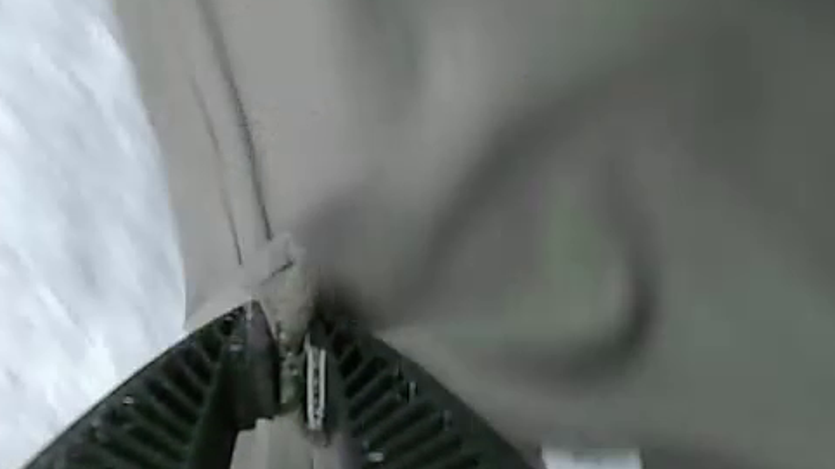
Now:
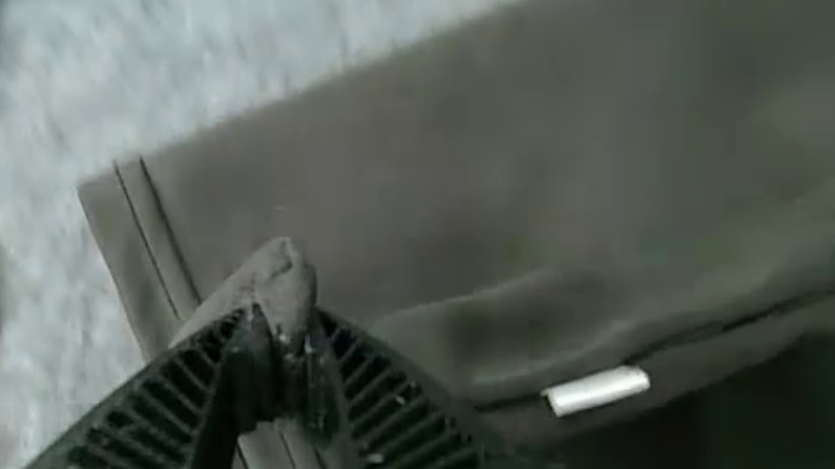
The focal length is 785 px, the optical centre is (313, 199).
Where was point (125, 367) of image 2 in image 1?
[132, 137]
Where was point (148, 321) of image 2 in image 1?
[166, 81]
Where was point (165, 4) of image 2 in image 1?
out of view
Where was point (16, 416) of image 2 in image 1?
out of view
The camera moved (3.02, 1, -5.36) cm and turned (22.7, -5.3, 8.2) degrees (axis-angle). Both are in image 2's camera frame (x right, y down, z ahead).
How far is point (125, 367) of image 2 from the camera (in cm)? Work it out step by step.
In image 1: (132, 137)
Lens distortion: small
Corrected for the turn = (132, 137) rotated by (-22.7, 5.3, -8.2) degrees = (216, 477)
Disparity in y = 477 - 367 = 110 px
Pixels from centre = 477 - 199 = 278 px
Depth = (focal length * move down - pixels from centre * move ahead) / disparity = (785 * 1 - 278 * (-5.36)) / 110 = (785 - (-1490.08)) / 110 = 2275.08 / 110 = 20.7 cm
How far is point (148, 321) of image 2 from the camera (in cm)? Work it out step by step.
In image 1: (166, 81)
Lens distortion: small
Corrected for the turn = (166, 81) rotated by (-22.7, 5.3, -8.2) degrees = (245, 413)
Disparity in x = 245 - 148 = 97 px
Pixels from centre = 245 - 313 = -68 px
Depth = (focal length * move right - pixels from centre * move ahead) / disparity = (785 * 3.02 - (-68) * (-5.36)) / 97 = (2370.7 - 364.48) / 97 = 2006.22 / 97 = 20.7 cm
